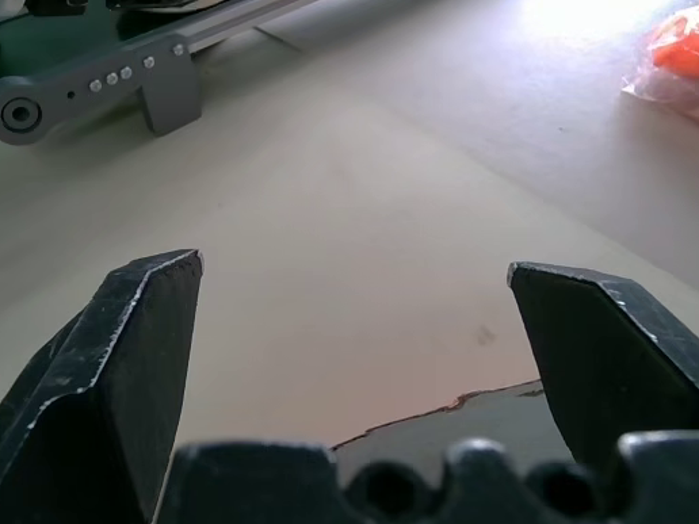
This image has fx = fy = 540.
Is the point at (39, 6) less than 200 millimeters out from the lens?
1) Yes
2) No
2
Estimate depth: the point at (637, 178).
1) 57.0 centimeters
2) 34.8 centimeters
2
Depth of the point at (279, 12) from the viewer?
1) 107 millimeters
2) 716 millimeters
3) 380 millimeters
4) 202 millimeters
3
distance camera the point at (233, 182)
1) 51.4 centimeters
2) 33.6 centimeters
2
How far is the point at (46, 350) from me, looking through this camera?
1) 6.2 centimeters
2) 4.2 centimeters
1
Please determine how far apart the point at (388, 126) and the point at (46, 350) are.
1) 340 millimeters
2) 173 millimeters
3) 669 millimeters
1
